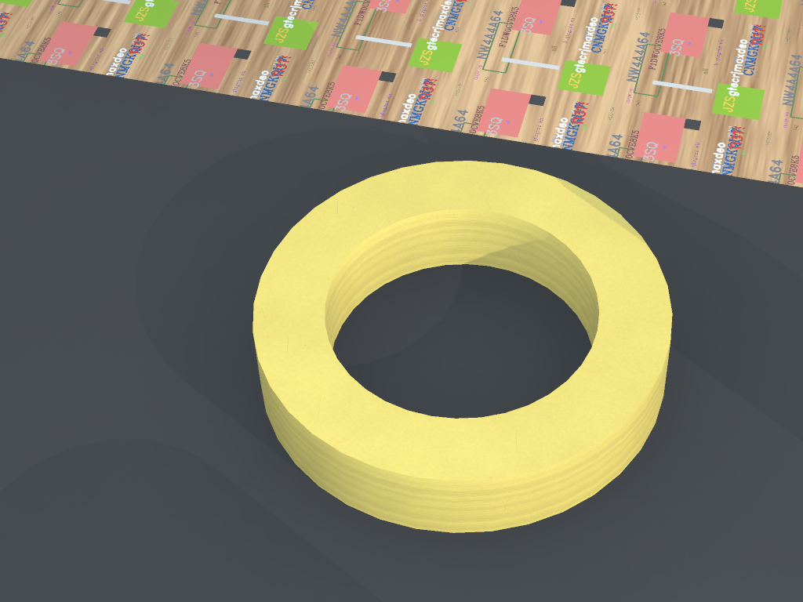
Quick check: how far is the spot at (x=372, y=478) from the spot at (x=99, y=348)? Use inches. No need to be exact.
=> 4 inches.
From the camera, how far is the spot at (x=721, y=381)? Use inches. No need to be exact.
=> 20 inches.
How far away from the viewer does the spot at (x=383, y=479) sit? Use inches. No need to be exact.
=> 18 inches.
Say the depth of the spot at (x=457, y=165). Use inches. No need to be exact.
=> 21 inches.
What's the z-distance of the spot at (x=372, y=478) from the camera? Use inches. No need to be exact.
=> 18 inches.
